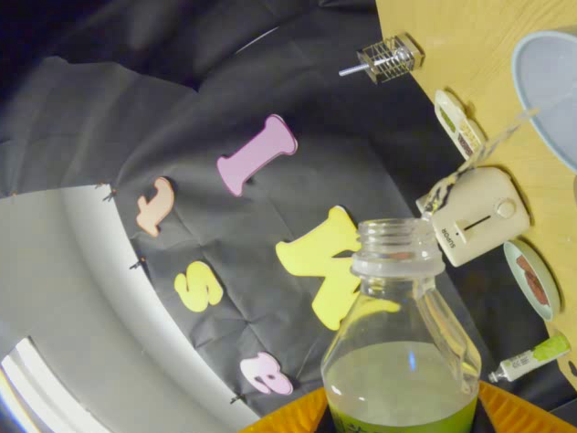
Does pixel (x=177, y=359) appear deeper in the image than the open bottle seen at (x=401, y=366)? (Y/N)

Y

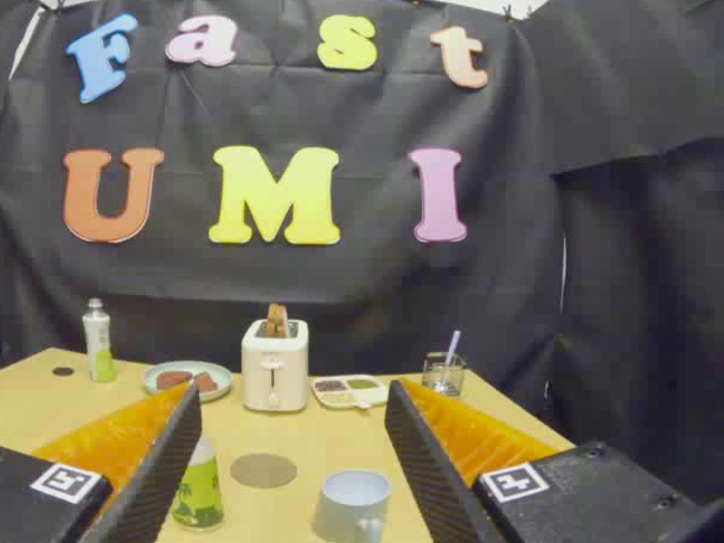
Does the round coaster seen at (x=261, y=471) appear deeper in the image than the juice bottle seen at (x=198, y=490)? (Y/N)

Y

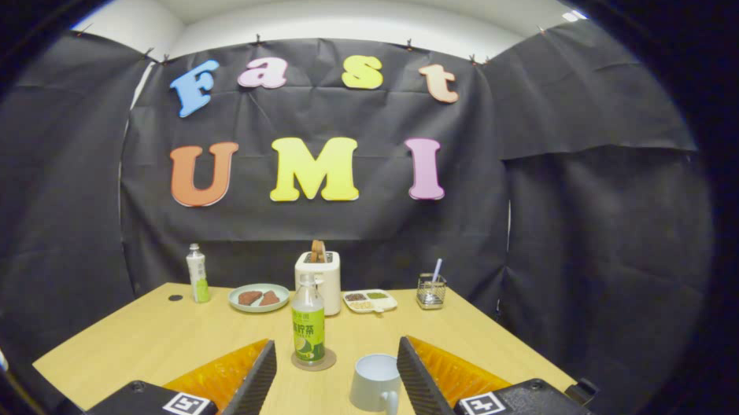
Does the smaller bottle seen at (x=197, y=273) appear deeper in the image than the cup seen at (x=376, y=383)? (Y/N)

Y

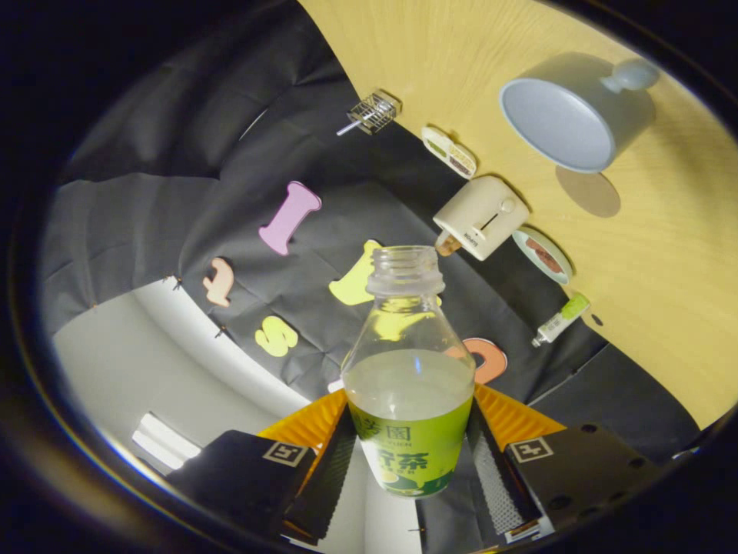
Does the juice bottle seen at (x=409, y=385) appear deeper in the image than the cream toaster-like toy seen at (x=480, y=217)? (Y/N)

N

